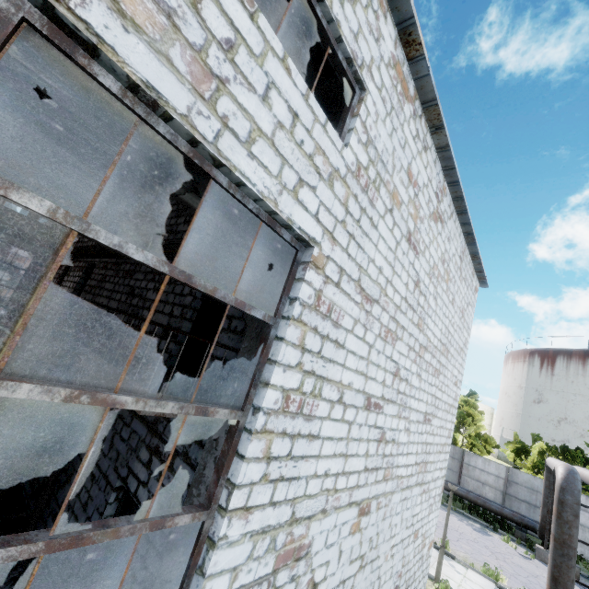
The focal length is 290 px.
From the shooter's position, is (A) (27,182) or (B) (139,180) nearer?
(B) (139,180)

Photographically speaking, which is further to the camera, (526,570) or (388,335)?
(526,570)

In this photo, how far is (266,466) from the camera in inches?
129

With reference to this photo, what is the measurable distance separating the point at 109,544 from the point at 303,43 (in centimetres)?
987

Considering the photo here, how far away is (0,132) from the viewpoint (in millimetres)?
13039

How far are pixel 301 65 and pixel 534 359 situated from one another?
99.3 m

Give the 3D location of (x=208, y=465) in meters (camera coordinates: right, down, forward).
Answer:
(-1.11, 2.20, 3.80)

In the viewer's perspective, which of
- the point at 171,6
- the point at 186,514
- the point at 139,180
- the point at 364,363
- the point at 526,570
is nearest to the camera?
the point at 171,6

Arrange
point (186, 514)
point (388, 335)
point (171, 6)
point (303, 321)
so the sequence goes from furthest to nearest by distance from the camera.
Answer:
1. point (388, 335)
2. point (303, 321)
3. point (186, 514)
4. point (171, 6)

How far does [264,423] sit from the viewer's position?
10.5 ft

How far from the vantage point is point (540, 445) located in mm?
23469

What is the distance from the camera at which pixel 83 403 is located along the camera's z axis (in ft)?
6.69

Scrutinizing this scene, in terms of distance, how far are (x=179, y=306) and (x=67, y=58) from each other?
511 cm

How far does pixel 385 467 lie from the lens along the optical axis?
5.97 m

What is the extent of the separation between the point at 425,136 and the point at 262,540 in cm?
734

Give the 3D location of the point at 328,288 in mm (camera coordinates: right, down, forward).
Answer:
(445, -79, 3902)

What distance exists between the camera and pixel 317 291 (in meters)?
3.74

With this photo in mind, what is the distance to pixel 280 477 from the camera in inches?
137

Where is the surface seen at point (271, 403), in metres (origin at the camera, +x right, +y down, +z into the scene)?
(-0.26, 1.21, 3.26)

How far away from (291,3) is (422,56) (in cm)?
238

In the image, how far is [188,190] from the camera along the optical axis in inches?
127

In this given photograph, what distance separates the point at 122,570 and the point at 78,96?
758 cm

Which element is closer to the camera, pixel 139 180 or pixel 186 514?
pixel 186 514
